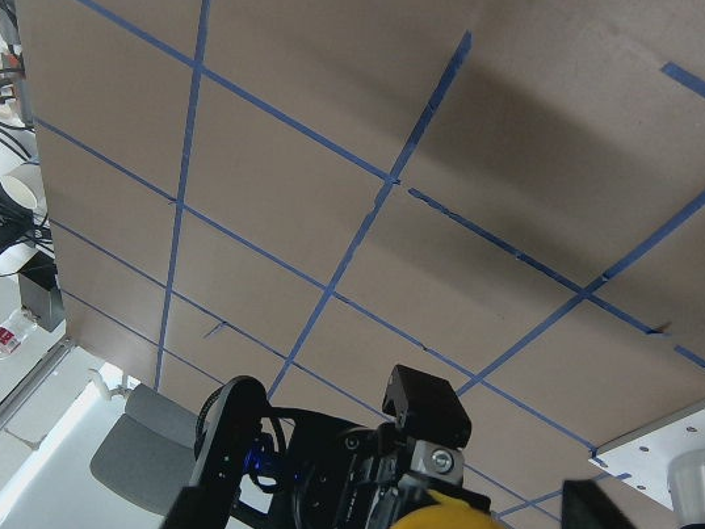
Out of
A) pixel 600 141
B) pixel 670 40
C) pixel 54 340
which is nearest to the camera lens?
pixel 670 40

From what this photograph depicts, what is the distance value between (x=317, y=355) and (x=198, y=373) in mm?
369

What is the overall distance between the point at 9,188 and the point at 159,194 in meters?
0.349

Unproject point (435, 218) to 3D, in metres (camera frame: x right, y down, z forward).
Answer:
(0.089, -0.050, 0.660)

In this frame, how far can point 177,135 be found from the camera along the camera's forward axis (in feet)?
2.429

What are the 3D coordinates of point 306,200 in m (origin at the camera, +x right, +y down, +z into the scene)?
(-0.055, -0.077, 0.726)

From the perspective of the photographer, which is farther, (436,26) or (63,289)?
(63,289)

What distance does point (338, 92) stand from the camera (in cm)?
59.5

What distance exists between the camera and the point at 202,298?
1001 mm

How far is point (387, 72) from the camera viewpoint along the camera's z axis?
558 millimetres

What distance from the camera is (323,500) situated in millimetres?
300

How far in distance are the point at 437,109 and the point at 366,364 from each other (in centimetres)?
47.6

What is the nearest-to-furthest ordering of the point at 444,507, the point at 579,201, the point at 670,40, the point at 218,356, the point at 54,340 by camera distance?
the point at 444,507 < the point at 670,40 < the point at 579,201 < the point at 218,356 < the point at 54,340

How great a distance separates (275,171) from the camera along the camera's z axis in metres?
0.712

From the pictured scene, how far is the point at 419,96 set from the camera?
562 millimetres

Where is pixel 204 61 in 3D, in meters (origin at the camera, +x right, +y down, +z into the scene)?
(-0.155, -0.213, 0.638)

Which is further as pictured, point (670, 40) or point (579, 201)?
point (579, 201)

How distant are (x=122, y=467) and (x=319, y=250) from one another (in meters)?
1.686

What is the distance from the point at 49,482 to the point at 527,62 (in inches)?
94.94

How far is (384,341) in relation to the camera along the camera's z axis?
34.22 inches

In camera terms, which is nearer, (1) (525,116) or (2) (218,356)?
(1) (525,116)

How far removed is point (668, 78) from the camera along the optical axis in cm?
46.3

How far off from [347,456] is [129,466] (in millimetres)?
2053
